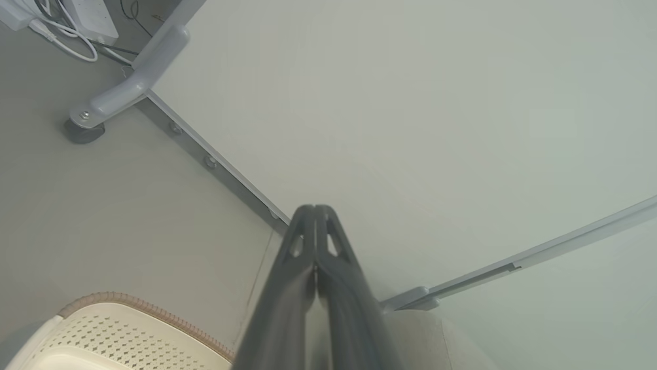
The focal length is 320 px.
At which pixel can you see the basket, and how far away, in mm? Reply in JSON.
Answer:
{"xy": [117, 346], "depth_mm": 378}

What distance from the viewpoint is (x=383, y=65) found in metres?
0.562

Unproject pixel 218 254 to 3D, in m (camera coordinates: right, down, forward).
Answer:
(-0.231, 0.144, 0.660)

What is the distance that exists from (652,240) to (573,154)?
331 millimetres

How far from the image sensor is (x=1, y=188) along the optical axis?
0.405 meters

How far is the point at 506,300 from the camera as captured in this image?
36.65 inches

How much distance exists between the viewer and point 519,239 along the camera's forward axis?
80.8 centimetres

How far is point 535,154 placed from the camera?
0.647 metres

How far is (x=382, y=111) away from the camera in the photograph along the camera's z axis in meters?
0.620

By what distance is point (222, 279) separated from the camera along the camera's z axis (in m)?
0.639

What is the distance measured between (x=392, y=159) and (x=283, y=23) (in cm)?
35.0

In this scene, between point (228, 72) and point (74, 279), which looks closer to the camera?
point (74, 279)

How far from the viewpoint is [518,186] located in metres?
0.703

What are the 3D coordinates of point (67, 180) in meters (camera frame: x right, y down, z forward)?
(-0.420, -0.007, 0.484)

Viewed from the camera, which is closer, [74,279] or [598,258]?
[74,279]

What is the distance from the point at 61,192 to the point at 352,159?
0.527 m

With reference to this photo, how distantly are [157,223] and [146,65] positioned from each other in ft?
1.013

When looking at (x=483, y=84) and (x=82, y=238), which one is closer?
(x=82, y=238)
